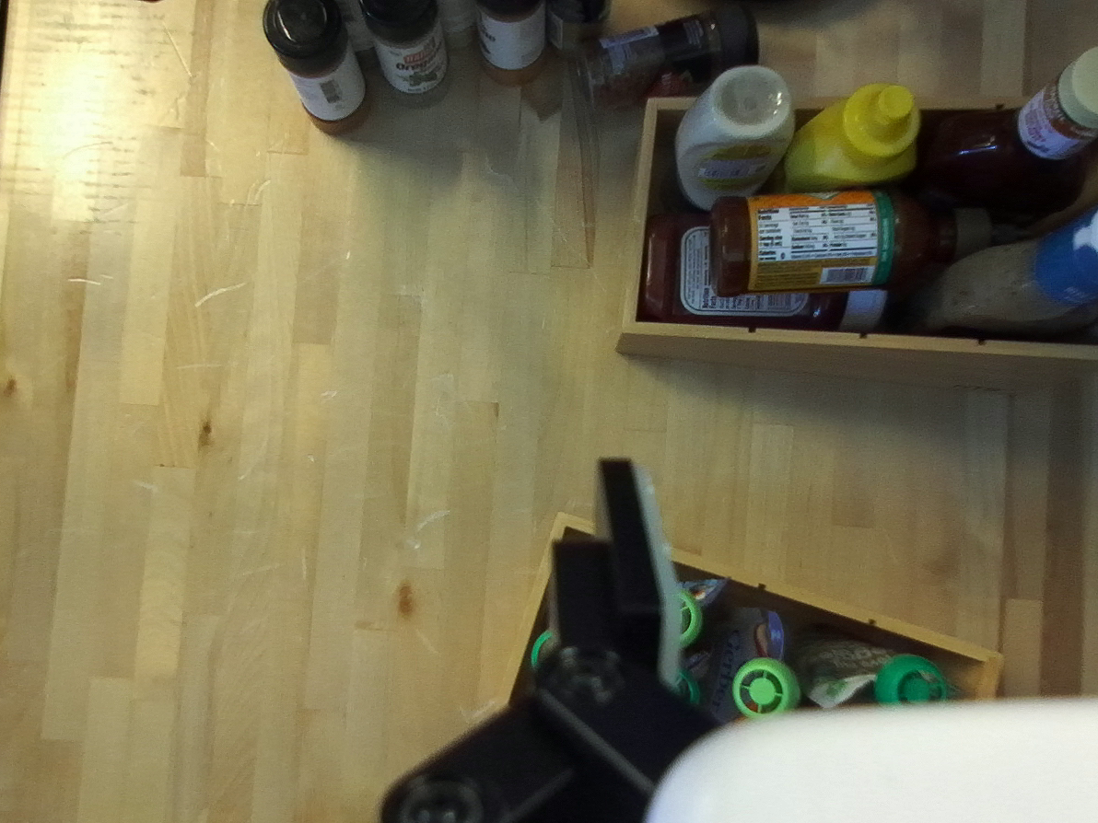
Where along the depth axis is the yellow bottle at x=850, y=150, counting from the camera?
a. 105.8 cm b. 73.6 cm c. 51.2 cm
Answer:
c
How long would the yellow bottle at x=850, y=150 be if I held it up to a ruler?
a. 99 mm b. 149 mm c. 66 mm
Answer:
c
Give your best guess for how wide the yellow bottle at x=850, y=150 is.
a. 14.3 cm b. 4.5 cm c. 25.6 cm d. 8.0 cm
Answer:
b
